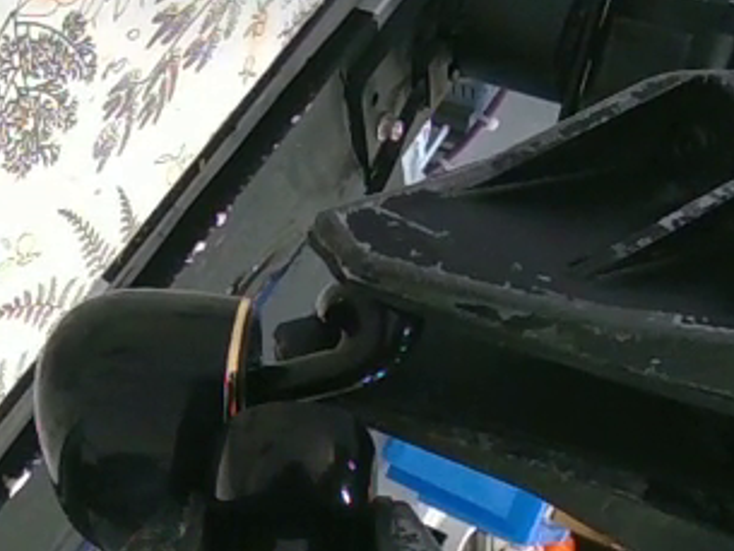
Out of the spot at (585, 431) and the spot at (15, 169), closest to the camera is the spot at (585, 431).
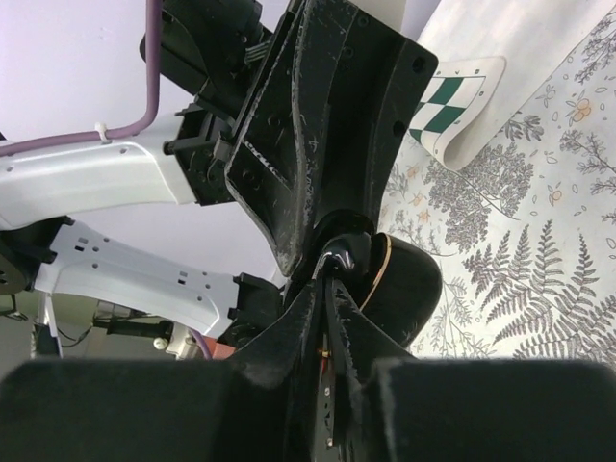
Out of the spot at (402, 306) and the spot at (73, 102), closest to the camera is the spot at (402, 306).
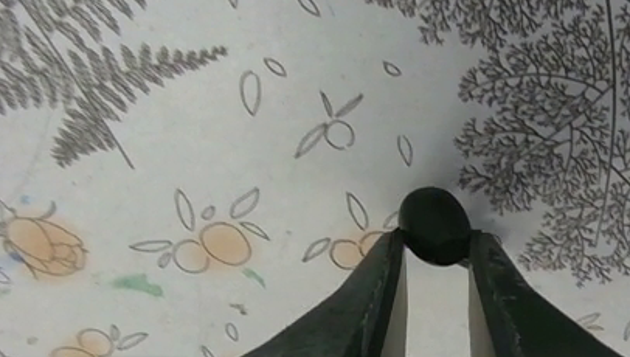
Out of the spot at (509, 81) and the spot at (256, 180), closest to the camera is the spot at (509, 81).
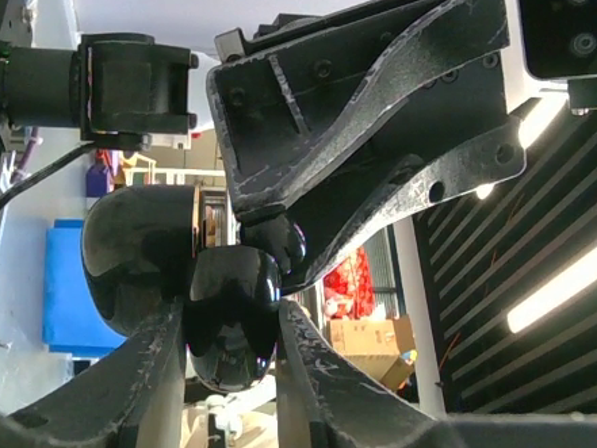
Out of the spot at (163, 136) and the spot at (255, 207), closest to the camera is the spot at (255, 207).
